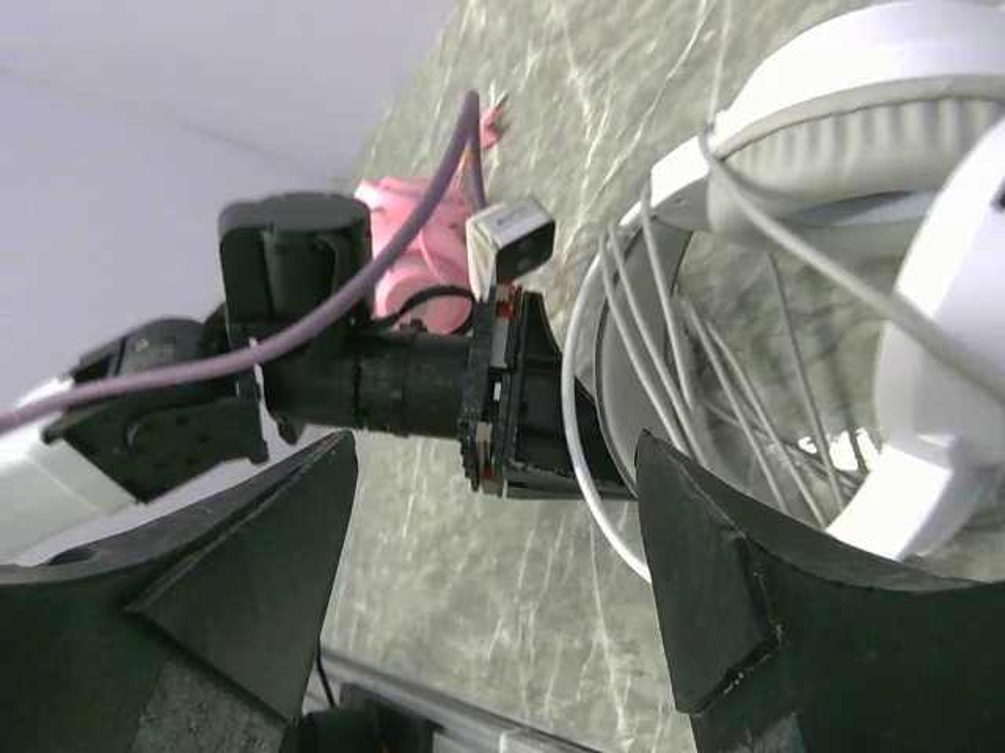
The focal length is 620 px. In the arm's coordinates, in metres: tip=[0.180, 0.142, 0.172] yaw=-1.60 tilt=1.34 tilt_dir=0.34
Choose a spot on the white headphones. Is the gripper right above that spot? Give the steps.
White headphones: pixel (864, 134)
Spot straight below the gripper: (876, 484)
Gap right in the picture ≈ 0.060 m
Gap up in the picture ≈ 0.082 m
Picture right, in the arm's axes = (cos(yaw), sin(yaw)) = (cos(-1.60), sin(-1.60)) = (-0.029, -1.000)
Picture up, in the arm's axes = (-sin(yaw), cos(yaw)) = (1.000, -0.029)
Move = gap right × picture right + gap up × picture up = 0.060 × (-0.029, -1.000) + 0.082 × (1.000, -0.029) = (0.080, -0.062) m
Goal = tip + move = (0.180, 0.142) + (0.080, -0.062) = (0.260, 0.080) m
Distance to move = √(0.080² + (-0.062)²) = 0.101 m
Lined up (within 0.02 m)? 0.101 ≥ 0.02, so no
